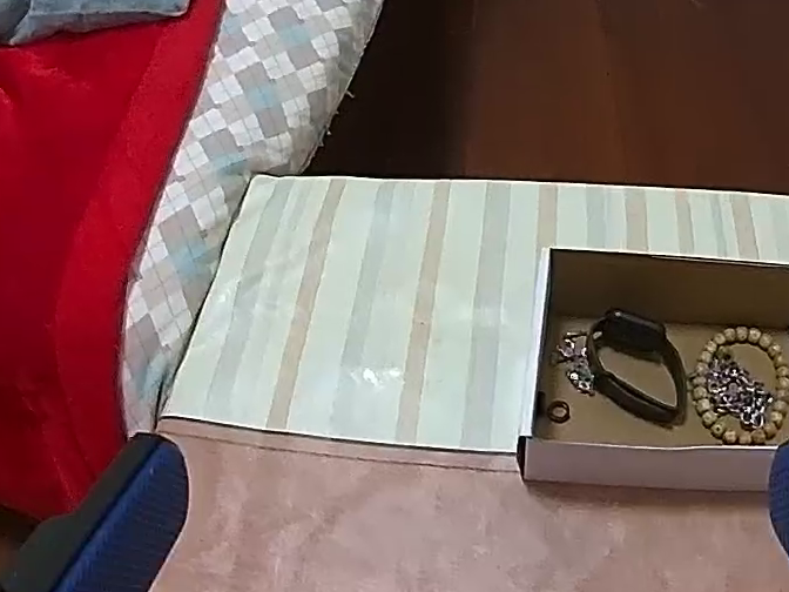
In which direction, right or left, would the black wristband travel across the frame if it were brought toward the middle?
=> left
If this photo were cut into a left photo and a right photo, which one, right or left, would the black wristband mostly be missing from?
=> left
